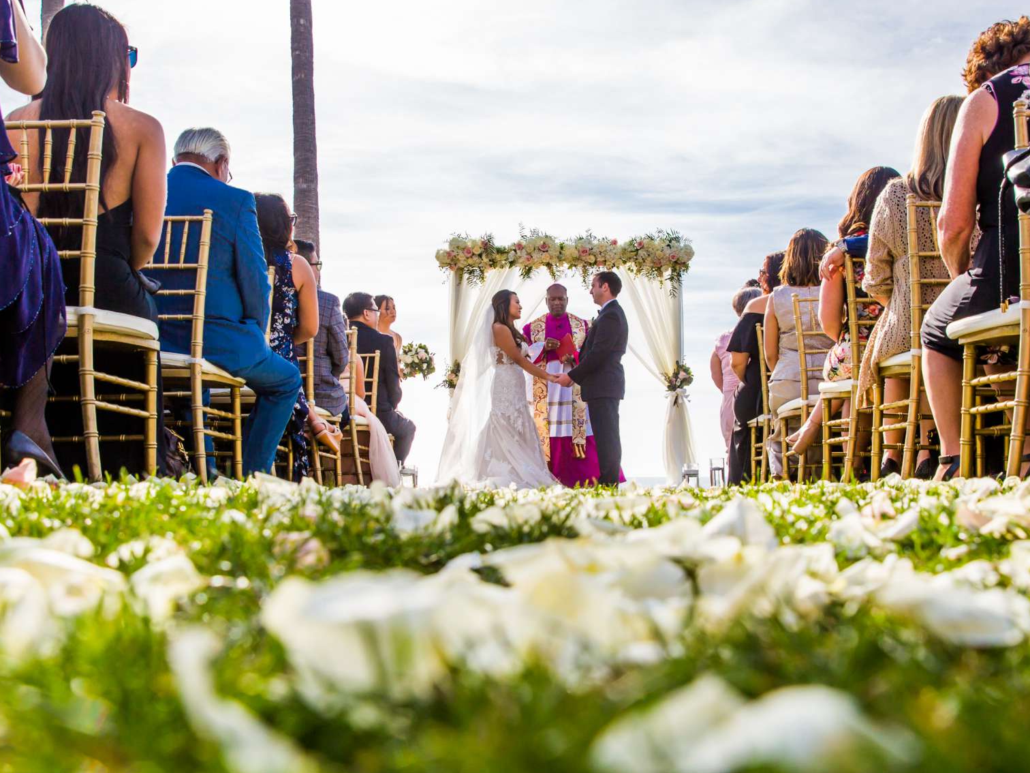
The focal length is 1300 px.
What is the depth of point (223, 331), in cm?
418.6
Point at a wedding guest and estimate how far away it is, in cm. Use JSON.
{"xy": [992, 247], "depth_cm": 339.1}
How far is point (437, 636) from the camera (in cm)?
94.9
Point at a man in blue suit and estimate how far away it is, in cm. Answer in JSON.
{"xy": [232, 291], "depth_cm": 421.9}
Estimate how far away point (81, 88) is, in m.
3.427
